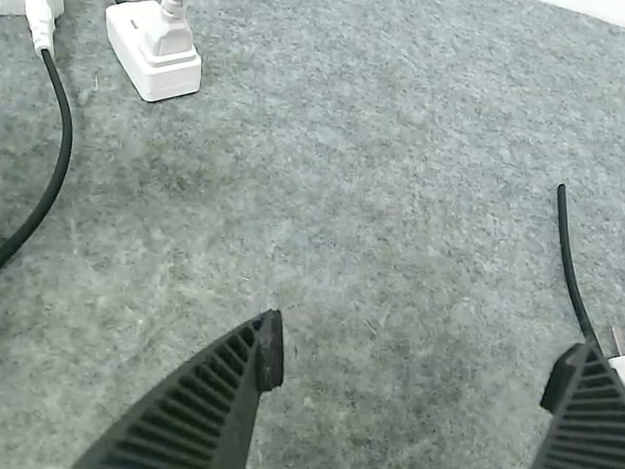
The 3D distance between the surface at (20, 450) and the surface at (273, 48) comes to 21.7 centimetres.
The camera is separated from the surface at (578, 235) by 25.7 centimetres.
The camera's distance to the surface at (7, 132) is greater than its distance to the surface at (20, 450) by 5.7 centimetres.
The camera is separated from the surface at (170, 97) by 23.5 centimetres.
